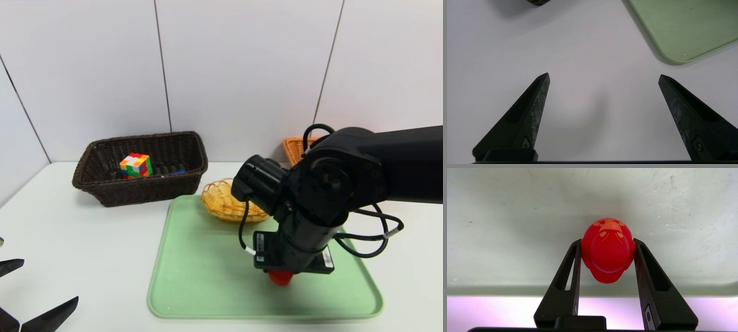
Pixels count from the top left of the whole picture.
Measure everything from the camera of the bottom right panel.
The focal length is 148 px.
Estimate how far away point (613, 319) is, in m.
0.198
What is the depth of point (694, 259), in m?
0.145
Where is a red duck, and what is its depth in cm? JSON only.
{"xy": [608, 251], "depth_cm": 10.7}
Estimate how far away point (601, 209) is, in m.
0.128
